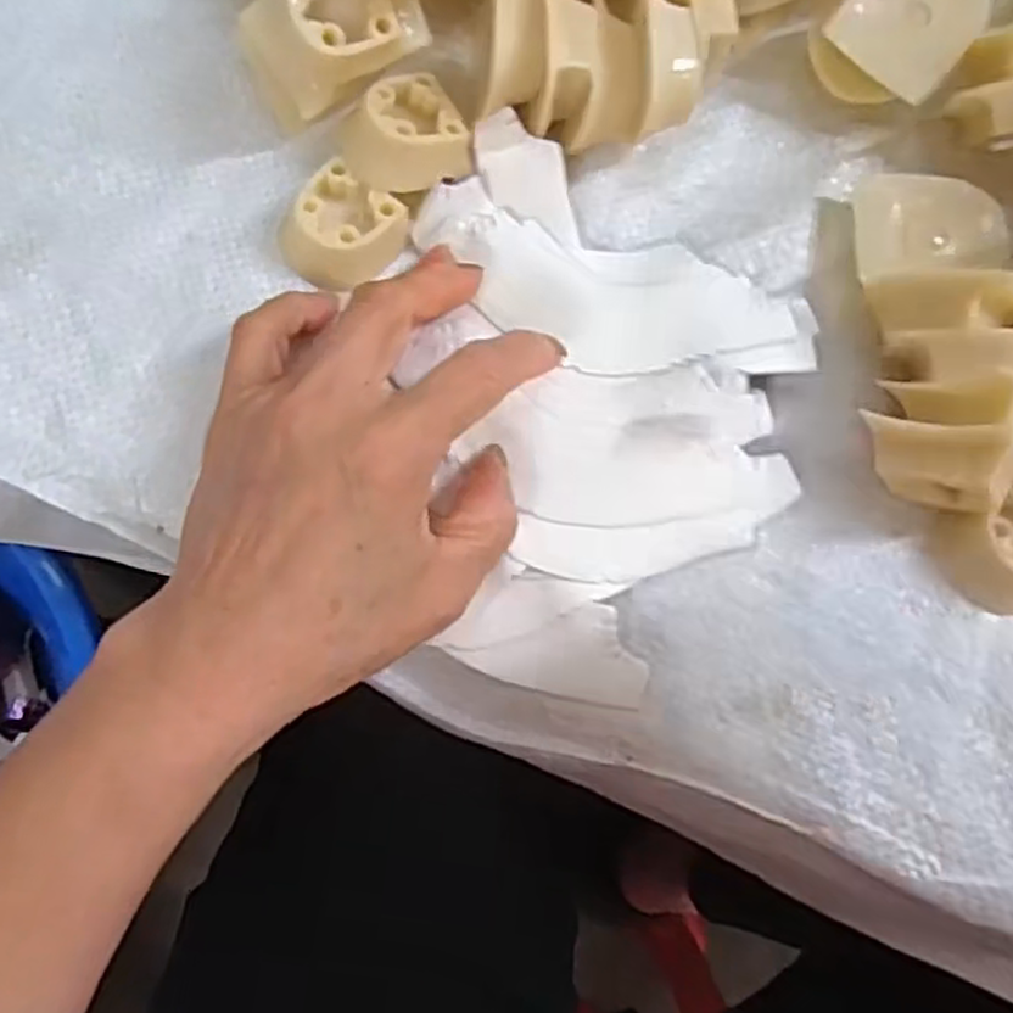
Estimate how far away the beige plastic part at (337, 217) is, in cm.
30.2
